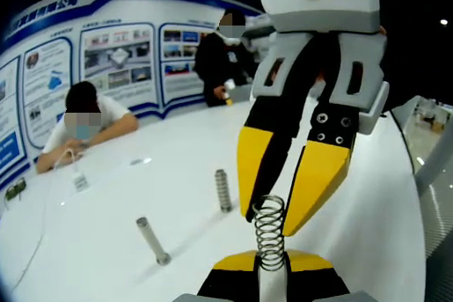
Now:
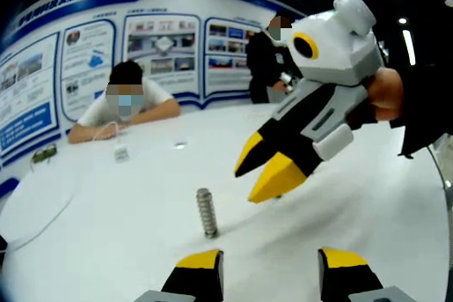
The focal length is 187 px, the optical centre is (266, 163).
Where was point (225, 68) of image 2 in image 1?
[182, 73]
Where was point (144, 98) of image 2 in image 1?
[102, 116]
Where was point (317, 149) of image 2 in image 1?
moved
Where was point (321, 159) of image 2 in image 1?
moved
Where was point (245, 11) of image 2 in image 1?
[199, 13]
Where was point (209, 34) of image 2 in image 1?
[164, 41]
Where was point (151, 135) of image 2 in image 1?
[110, 155]
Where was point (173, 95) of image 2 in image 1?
[130, 109]
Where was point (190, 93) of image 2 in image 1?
[149, 104]
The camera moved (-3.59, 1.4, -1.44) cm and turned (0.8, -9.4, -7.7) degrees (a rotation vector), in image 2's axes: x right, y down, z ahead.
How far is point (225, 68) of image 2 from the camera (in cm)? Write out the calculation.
In image 1: (182, 73)
Lens distortion: too large to triangulate
Estimated depth ≈ 222.4 cm
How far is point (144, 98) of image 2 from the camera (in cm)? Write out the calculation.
In image 1: (102, 116)
Lens distortion: too large to triangulate
Estimated depth ≈ 85.8 cm
